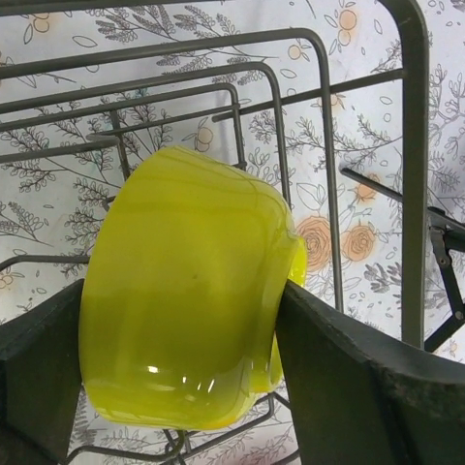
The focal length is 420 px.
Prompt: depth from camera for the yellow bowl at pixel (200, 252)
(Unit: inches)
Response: Around 4.7 inches.

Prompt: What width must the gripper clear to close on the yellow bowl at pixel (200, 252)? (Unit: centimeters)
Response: 5.6 centimeters wide.

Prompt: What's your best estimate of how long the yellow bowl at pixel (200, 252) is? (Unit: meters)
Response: It's about 0.086 meters long.

